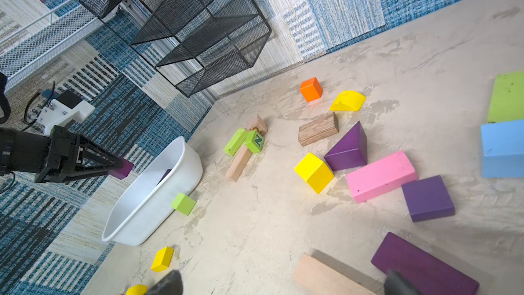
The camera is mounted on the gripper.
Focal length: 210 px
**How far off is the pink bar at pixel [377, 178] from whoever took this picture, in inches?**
8.1

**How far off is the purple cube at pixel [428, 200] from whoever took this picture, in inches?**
6.6

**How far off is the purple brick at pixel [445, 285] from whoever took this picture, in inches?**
5.3

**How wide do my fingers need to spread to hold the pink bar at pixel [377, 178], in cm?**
3.1

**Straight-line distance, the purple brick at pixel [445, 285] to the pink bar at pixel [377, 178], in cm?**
9.4

